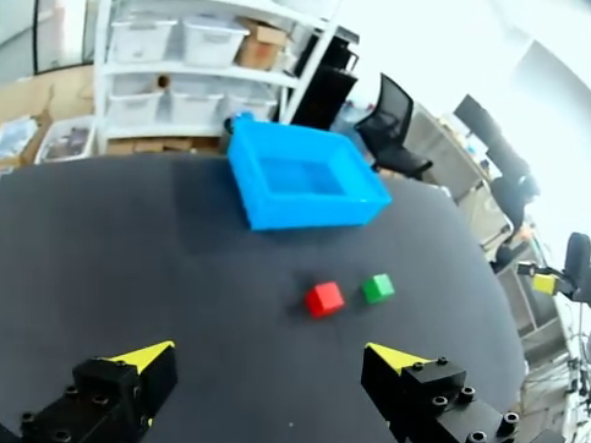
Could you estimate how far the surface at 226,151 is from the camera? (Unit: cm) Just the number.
137.3
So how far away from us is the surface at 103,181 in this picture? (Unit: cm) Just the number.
28.1
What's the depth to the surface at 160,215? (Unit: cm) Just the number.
29.4
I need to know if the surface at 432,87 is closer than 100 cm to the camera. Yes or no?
No
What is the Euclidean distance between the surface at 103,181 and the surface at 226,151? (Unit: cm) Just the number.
114.8
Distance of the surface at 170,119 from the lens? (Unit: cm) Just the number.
128.0
